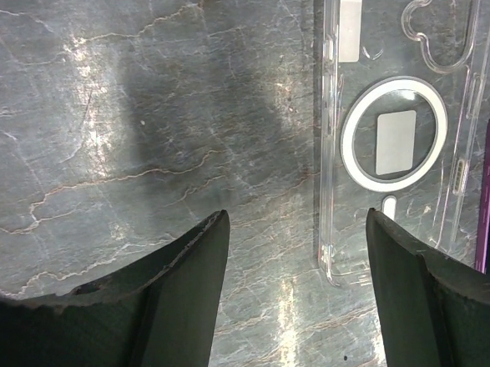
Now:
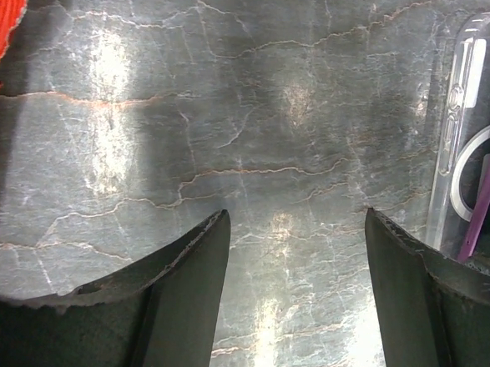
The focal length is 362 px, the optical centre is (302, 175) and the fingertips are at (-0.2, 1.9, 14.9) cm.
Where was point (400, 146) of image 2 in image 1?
[275, 127]
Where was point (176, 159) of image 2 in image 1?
[17, 181]
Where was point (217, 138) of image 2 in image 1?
[57, 152]
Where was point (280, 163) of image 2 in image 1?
[140, 167]
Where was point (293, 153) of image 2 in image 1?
[151, 155]
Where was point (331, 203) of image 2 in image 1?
[212, 199]
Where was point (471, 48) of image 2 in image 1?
out of view
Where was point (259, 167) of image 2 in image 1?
[116, 174]
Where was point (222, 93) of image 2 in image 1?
[46, 103]
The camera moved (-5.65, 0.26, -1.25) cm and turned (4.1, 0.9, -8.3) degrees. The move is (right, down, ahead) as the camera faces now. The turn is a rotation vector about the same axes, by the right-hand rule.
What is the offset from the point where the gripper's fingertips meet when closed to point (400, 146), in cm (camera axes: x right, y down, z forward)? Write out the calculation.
Same point in image 1: (275, 127)
Lens distortion: small
With the camera's turn undone = (275, 127) rotated by (-4.1, -0.9, 8.3) degrees = (275, 149)
Parallax in x = 275 - 400 = -125 px
Pixels from centre = 275 - 302 = -27 px
Depth = (focal length × move right - pixels from centre × move ahead) / parallax = (362 × (-5.65) - (-27) × (-1.25)) / (-125) = (-2045.3 - 33.75) / (-125) = -2079.05 / (-125) = 16.6 cm
Right of the camera = (x - centre x) × depth / focal length = (400 - 302) × 16.6 / 362 = 4.5 cm
Down from the camera = (y - centre y) × depth / focal length = (146 - 175) × 16.6 / 362 = -1.3 cm
Offset = (right, down, depth) - fingertips = (4.5, -1.3, 16.6) - (-0.2, 1.9, 14.9) = (4.7, -3.2, 1.7) cm
Between the fingers? no
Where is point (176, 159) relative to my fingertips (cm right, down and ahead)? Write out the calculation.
Same point in image 1: (17, 181)
Lens distortion: small
With the camera's turn undone = (17, 181) rotated by (-4.1, -0.9, 8.3) degrees = (8, 165)
Parallax in x = 8 - 176 = -168 px
Pixels from centre = 8 - 302 = -294 px
Depth = (focal length × move right - pixels from centre × move ahead) / parallax = (362 × (-5.65) - (-294) × (-1.25)) / (-168) = (-2045.3 - 367.5) / (-168) = -2412.8 / (-168) = 14.4 cm
Right of the camera = (x - centre x) × depth / focal length = (176 - 302) × 14.4 / 362 = -5.0 cm
Down from the camera = (y - centre y) × depth / focal length = (159 - 175) × 14.4 / 362 = -0.6 cm
Offset = (right, down, depth) - fingertips = (-5.0, -0.6, 14.4) - (-0.2, 1.9, 14.9) = (-4.8, -2.5, -0.5) cm
Between the fingers? no
